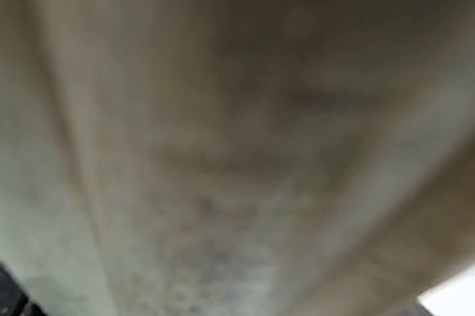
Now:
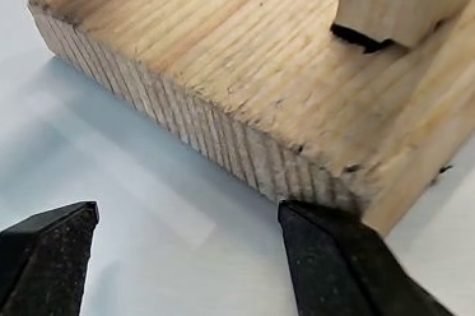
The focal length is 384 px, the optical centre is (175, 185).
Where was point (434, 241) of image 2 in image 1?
out of view
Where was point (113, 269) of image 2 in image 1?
out of view
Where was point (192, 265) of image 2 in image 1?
out of view
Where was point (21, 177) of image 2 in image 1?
out of view
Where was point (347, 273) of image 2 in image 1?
on the gripper
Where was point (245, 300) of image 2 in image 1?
out of view
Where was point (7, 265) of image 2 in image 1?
on the gripper
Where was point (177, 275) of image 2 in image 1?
out of view
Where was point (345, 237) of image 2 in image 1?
on the gripper
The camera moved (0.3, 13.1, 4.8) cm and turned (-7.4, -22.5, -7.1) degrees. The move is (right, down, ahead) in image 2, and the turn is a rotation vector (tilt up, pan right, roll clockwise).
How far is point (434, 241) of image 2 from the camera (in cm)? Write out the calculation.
In image 1: out of view, so can't triangulate
Estimated depth ≈ 9.2 cm
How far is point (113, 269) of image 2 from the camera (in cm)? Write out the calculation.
In image 1: out of view, so can't triangulate
Estimated depth ≈ 10.7 cm
